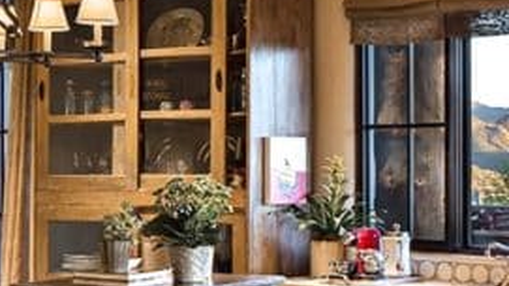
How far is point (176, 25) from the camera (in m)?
6.914
